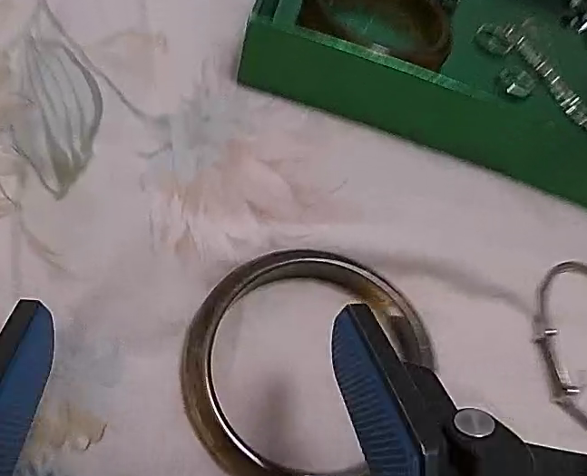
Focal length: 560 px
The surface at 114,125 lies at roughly 189 millimeters from the camera.
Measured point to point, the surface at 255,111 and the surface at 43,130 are 80 millimeters apart.
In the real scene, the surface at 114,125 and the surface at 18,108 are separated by 37 millimeters, point to point.
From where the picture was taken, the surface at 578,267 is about 214 millimeters away.
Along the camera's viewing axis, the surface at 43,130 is 179 millimeters out.
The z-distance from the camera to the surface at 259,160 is 198 millimeters.
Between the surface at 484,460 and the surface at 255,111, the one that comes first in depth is the surface at 484,460.
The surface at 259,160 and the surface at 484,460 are 144 millimeters apart.
